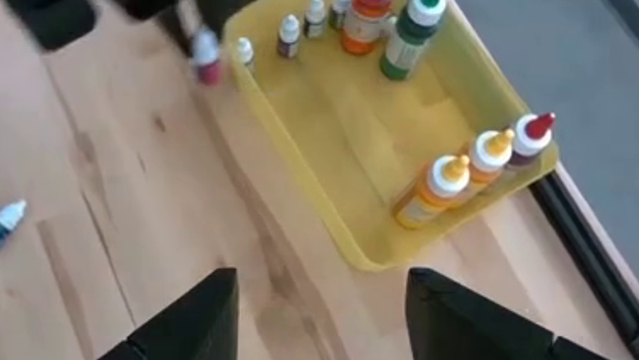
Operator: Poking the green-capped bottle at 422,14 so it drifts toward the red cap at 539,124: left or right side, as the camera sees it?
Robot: left
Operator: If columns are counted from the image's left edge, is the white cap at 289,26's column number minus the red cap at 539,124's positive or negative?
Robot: negative
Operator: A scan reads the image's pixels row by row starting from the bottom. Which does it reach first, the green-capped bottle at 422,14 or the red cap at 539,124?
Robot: the red cap
